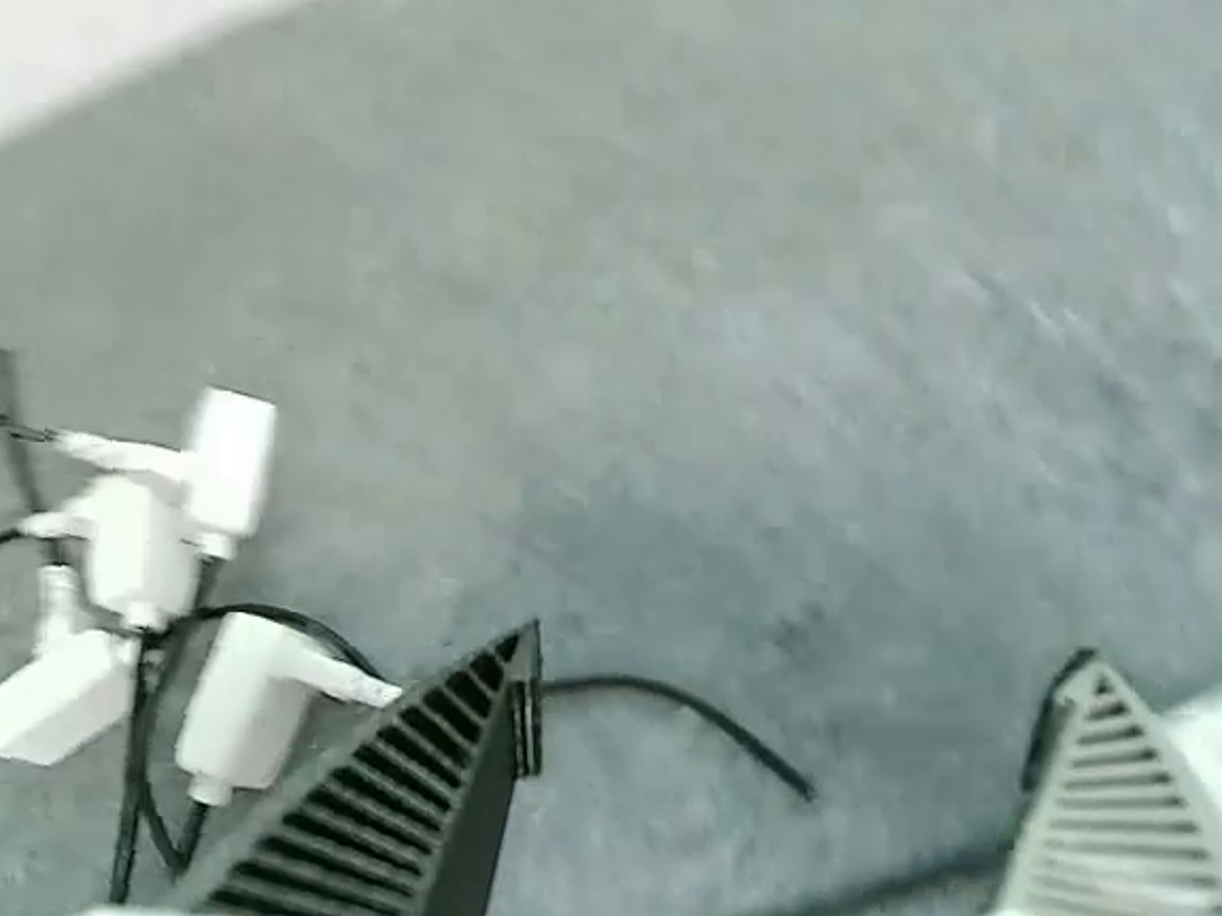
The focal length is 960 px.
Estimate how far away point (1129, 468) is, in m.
0.252
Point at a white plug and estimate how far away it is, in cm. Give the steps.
Pixel: (260, 679)
Endpoints: (240, 787), (317, 648)
Size in pixels = √((317 - 240)² + (787 - 648)²) = 159 px
Actual size ≈ 4.7 cm
Distance = focal length · actual size / size in pixels = 960 · 4.7 / 159 = 28.4 cm
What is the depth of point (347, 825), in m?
0.092
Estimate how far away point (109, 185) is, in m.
0.421
